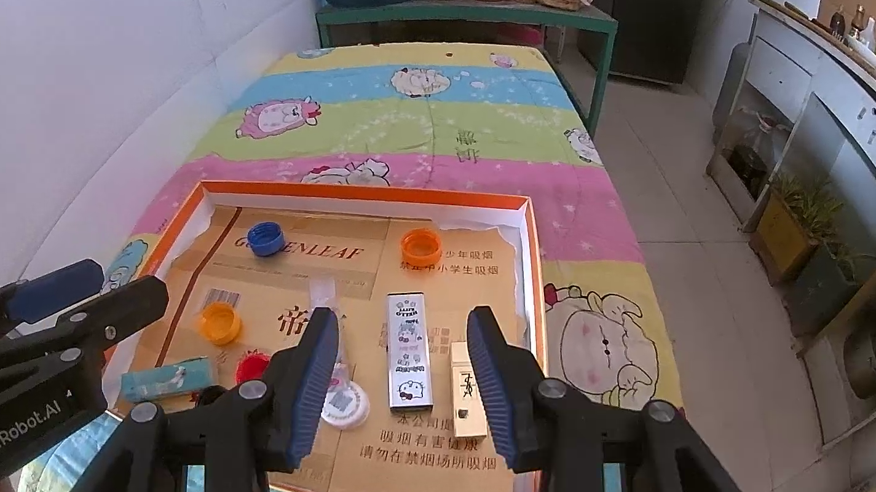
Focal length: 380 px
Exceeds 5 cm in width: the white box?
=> no
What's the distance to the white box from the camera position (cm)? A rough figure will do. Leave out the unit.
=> 22
